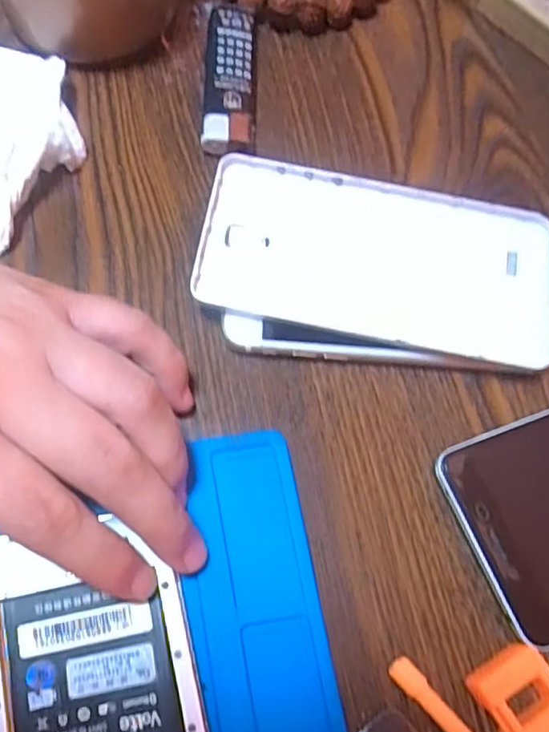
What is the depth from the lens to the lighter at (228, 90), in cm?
27.3
